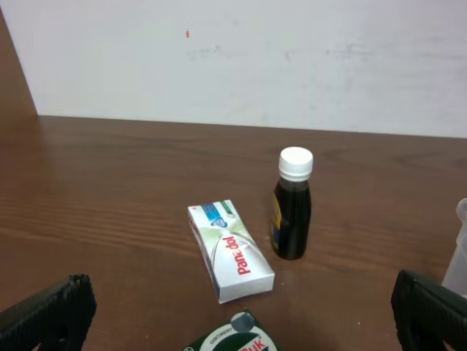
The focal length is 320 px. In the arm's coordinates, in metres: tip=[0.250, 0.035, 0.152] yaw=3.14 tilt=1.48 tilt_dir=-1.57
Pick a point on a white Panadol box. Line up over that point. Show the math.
White Panadol box: at (240, 272)
Spot straight below the gripper: below the picture
Offset right in the picture ~ 0.006 m
Offset up in the picture ~ 0.127 m
Picture right, in the arm's axes = (cos(yaw), sin(yaw)) = (cos(3.14), sin(3.14)) = (-1.000, 0.002)
Picture up, in the arm's axes = (-sin(yaw), cos(yaw)) = (-0.002, -1.000)
Move = offset right * picture right + offset up * picture up = 0.006 * (-1.000, 0.002) + 0.127 * (-0.002, -1.000) = (-0.006, -0.127) m
Target = tip + move = (0.250, 0.035) + (-0.006, -0.127) = (0.244, -0.092) m
Distance to move = sqrt((-0.006)**2 + (-0.127)**2) = 0.127 m
Lined up to begin with (within 0.02 m)? 0.127 >= 0.02, so no
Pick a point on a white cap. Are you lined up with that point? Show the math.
White cap: at (297, 157)
Spot straight below the gripper: below the picture
Offset right in the picture ~ 0.054 m
Offset up in the picture ~ 0.181 m
Picture right, in the arm's axes = (cos(yaw), sin(yaw)) = (cos(3.14), sin(3.14)) = (-1.000, 0.002)
Picture up, in the arm's axes = (-sin(yaw), cos(yaw)) = (-0.002, -1.000)
Move = offset right * picture right + offset up * picture up = 0.054 * (-1.000, 0.002) + 0.181 * (-0.002, -1.000) = (-0.054, -0.181) m
Target = tip + move = (0.250, 0.035) + (-0.054, -0.181) = (0.196, -0.146) m
Distance to move = sqrt((-0.054)**2 + (-0.181)**2) = 0.189 m
Lined up (within 0.02 m)? 0.189 >= 0.02, so no
